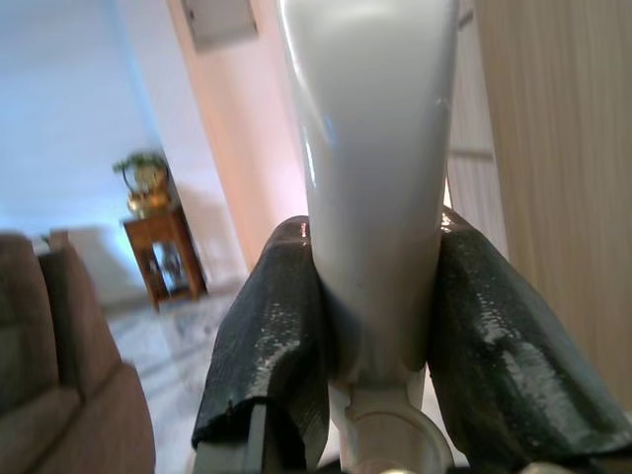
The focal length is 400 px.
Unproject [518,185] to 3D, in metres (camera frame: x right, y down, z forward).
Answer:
(0.493, -0.113, 0.968)

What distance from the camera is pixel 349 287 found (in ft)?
0.21

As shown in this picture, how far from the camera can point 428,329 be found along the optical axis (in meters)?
0.07

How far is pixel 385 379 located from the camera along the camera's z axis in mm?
71

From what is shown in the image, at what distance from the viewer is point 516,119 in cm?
93.3

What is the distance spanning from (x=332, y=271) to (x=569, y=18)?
1098mm

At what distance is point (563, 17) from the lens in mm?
882

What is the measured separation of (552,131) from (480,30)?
0.29m

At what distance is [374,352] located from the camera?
6.8 cm

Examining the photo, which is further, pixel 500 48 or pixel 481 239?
pixel 500 48

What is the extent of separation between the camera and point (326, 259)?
0.207 ft

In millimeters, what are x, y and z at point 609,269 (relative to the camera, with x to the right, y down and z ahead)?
(746, 95, 1012)

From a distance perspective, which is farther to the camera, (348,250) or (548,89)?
(548,89)

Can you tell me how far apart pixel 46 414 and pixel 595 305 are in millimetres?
1348

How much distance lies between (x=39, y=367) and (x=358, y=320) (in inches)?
43.53

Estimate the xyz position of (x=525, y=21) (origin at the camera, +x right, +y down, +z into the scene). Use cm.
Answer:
(46.8, -46.9, 88.8)

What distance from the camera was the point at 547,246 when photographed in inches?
39.48

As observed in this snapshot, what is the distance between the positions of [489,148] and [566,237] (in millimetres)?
295

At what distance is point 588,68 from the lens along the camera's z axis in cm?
90.0

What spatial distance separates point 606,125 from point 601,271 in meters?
0.36
